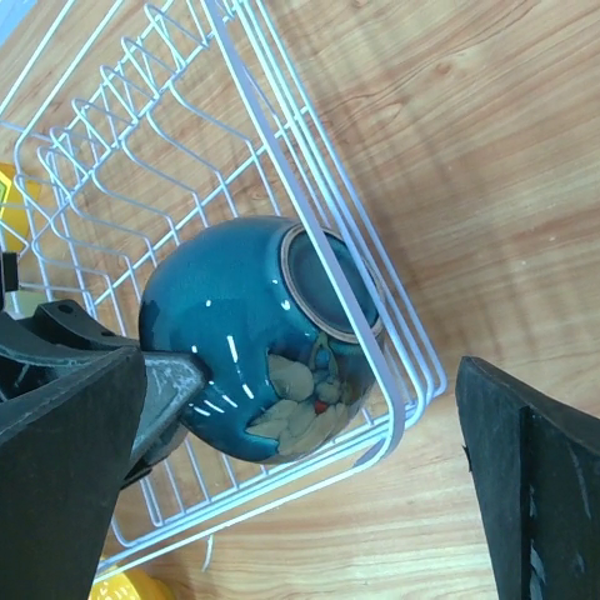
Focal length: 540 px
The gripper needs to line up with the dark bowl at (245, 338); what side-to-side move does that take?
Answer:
left by 2.3 centimetres
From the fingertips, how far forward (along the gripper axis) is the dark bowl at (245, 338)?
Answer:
4.1 centimetres
